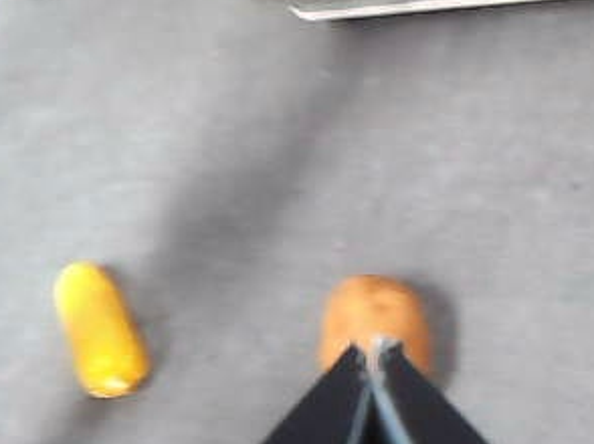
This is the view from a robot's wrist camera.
- What's the grasp width for the small yellow vegetable at 110,354?
- About 1.7in.
- How much distance separates the camera from the small yellow vegetable at 110,354?
- About 24.9in.
